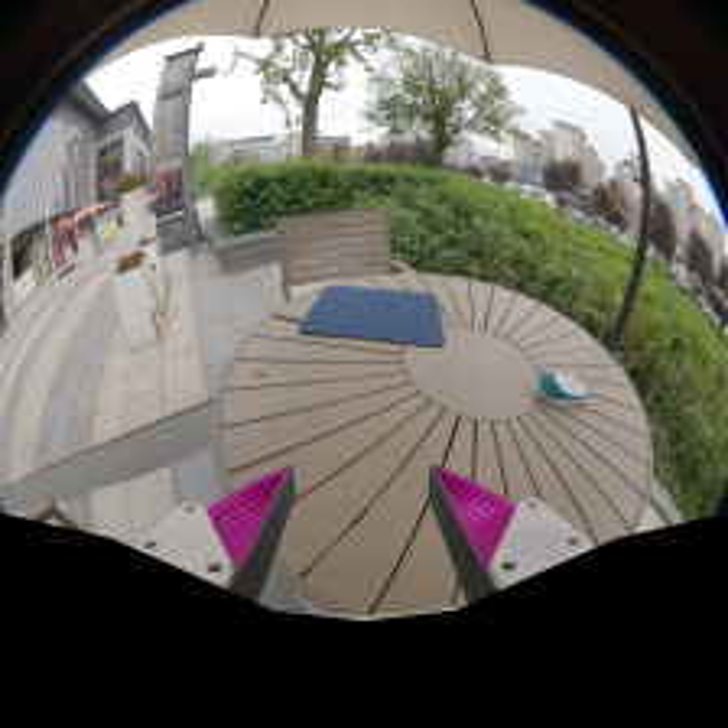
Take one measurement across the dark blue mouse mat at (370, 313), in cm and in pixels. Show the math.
True size ≈ 25.8 cm
Edges: (312, 308), (441, 321)
Apparent size = √((441 - 312)² + (321 - 308)²) = 130 px
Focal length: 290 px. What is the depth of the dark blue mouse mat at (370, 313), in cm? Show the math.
Distance = focal length · true size / apparent size = 290 · 25.8 / 130 = 57.6 cm
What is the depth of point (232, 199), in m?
2.53
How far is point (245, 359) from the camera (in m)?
0.44
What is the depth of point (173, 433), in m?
1.14
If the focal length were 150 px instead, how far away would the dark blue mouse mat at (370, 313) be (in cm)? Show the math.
Distance = focal length · true size / apparent size = 150 · 25.8 / 130 = 29.8 cm
